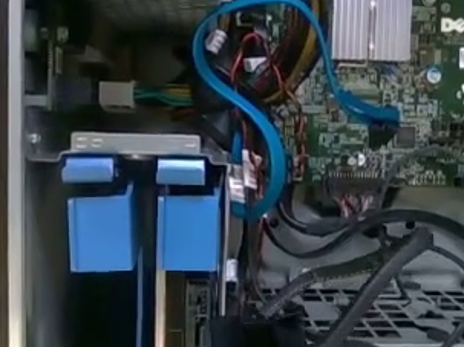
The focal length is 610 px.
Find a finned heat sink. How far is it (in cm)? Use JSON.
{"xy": [372, 20], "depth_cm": 33.2}
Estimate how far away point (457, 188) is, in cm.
35.8
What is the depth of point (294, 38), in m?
0.278
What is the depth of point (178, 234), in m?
0.207
